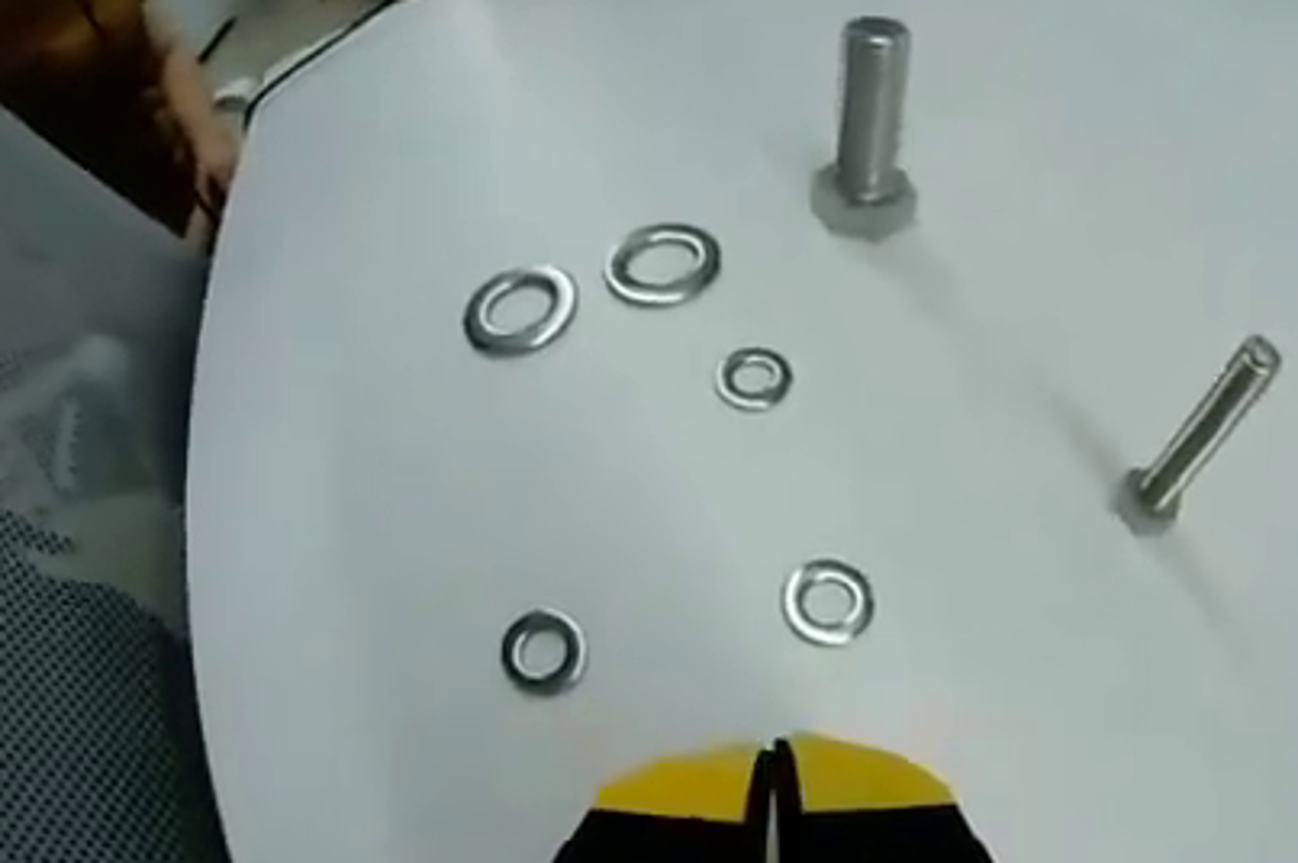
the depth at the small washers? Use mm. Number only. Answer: 138
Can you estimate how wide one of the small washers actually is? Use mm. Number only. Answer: 19
